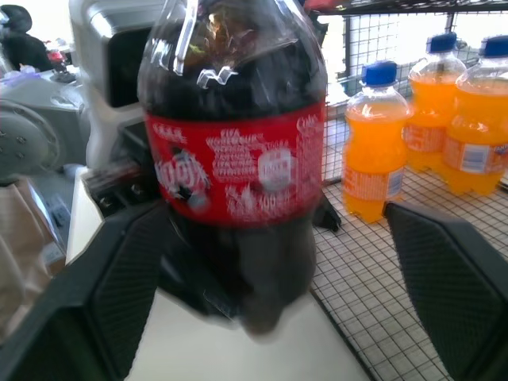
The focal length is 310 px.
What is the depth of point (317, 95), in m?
0.09
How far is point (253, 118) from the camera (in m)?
0.08
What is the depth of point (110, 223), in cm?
7.5
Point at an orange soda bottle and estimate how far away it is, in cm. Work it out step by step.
Location: (432, 77)
Edges: (413, 168), (447, 33)
Span in the image = sqrt((447 - 413)^2 + (168 - 33)^2) = 139 px
Real span: about 15.2 cm
Distance = focal length * real span / span in the image = 310 * 15.2 / 139 = 33.9 cm
